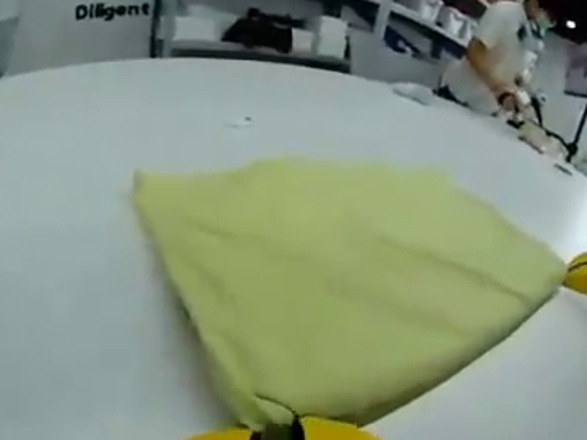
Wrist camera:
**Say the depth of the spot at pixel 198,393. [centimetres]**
12.6 centimetres

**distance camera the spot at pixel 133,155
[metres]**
0.296 metres

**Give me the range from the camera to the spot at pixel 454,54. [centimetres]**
337.1 centimetres

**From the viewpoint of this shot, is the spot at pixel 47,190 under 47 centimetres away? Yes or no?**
Yes

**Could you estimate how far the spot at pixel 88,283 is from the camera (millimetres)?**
160 millimetres

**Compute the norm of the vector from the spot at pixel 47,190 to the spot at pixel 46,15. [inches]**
94.6 inches

